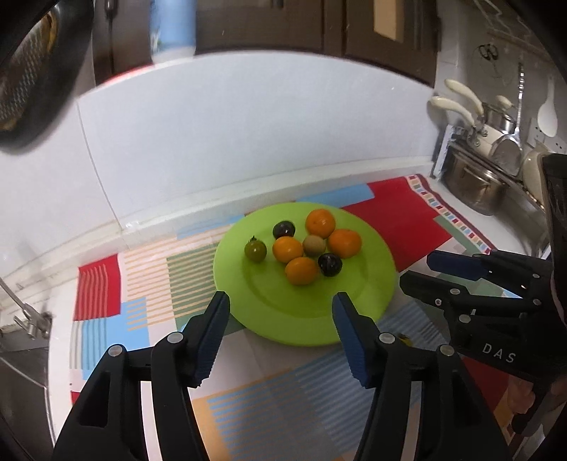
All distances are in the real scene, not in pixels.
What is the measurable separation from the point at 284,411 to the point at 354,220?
0.26 meters

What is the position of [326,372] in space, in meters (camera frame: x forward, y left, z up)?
(0.172, -0.043, -0.122)

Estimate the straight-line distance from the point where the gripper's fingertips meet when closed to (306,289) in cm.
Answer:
11.2

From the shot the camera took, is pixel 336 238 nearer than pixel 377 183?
Yes

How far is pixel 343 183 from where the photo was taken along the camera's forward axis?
0.37 meters

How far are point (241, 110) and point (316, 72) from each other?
0.12 meters

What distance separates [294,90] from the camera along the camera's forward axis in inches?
9.49

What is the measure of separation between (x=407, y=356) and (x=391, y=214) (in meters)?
0.33

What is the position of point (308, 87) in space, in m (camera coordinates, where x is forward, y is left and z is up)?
(0.245, -0.038, 0.211)

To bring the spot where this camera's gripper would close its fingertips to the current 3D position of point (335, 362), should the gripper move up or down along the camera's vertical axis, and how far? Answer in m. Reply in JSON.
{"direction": "down", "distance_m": 0.080}

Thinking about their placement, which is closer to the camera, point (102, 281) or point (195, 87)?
point (195, 87)

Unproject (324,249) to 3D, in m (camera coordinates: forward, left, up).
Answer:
(0.261, -0.053, -0.010)

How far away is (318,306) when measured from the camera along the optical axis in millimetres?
219

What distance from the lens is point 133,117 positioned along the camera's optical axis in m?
0.18

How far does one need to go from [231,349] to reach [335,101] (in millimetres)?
353

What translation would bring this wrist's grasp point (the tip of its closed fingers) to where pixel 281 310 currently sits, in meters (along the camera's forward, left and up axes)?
(0.085, -0.001, -0.037)

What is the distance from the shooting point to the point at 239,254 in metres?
0.26

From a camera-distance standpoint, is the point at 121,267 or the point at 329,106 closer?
the point at 121,267

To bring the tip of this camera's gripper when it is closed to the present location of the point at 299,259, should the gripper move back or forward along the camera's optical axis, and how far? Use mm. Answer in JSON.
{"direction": "forward", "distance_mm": 103}

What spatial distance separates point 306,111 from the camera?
0.884 ft

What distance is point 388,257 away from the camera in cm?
24.9

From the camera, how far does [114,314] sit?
20.2 centimetres

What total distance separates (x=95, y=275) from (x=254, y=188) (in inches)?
10.97

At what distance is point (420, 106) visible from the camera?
0.34 m

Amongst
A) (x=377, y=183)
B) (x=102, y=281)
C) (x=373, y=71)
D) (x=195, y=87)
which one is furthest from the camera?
(x=377, y=183)

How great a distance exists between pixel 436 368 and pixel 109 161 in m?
0.34

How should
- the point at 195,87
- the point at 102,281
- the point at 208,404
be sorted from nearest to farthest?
the point at 208,404 → the point at 195,87 → the point at 102,281
